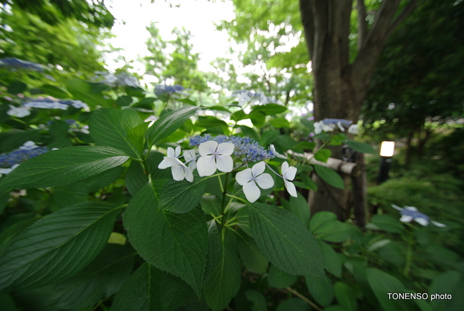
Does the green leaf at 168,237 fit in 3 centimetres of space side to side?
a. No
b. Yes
a
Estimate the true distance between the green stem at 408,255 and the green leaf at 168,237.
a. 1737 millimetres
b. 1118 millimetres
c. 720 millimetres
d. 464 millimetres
c
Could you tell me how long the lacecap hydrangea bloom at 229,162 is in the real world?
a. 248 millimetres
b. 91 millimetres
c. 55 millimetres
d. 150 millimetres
d
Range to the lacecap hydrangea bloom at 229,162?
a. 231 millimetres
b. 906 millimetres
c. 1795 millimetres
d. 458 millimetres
a
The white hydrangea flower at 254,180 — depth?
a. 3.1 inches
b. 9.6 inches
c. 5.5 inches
b
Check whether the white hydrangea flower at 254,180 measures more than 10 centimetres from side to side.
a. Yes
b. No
b
